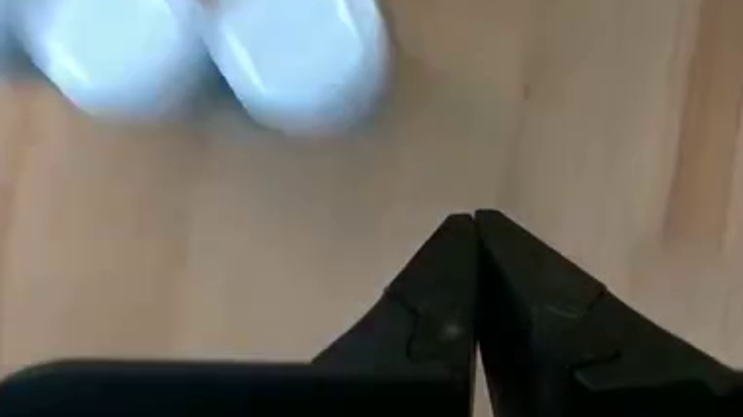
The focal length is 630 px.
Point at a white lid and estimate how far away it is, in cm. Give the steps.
Location: (114, 16)
Endpoints: (24, 38), (204, 12)
Size in the image = sqrt((204 - 24)^2 + (38 - 12)^2) = 182 px
True size ≈ 4.7 cm
Depth = focal length * true size / size in the image = 630 * 4.7 / 182 = 16.3 cm
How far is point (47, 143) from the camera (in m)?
0.270
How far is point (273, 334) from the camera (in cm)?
26.8
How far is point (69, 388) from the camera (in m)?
0.035
